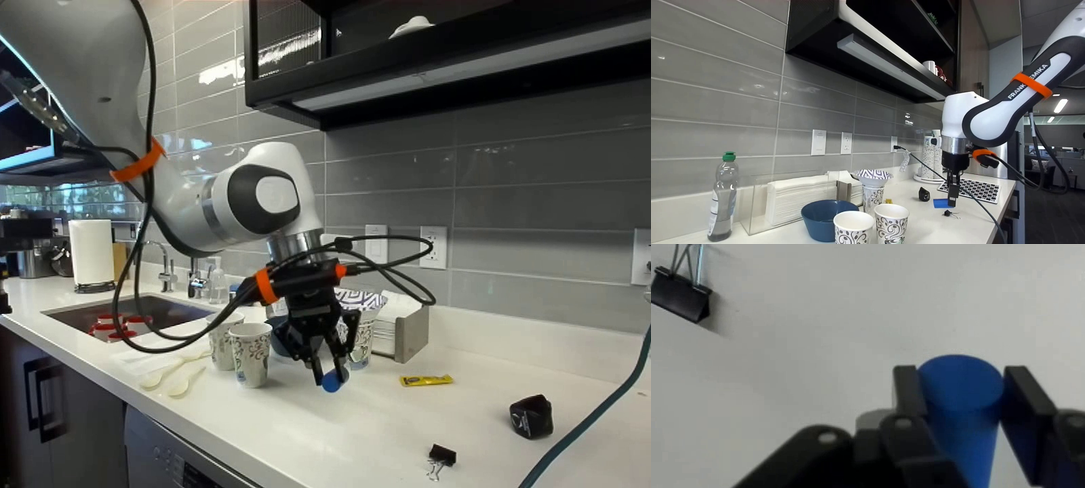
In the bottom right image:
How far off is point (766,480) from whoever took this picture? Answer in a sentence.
Measured from the camera, point (766,480) is 4.2 in away.
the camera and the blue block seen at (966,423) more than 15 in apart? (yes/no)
no
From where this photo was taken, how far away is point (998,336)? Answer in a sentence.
Along the camera's viewing axis, point (998,336) is 10.4 in out.
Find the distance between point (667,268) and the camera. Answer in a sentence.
Seen from the camera, point (667,268) lies at a depth of 11.8 in.
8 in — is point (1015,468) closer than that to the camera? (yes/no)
no
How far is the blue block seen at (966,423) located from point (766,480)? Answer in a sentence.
The distance from the blue block seen at (966,423) to point (766,480) is 3.1 in.
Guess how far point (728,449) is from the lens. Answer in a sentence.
Seen from the camera, point (728,449) lies at a depth of 13.5 in.
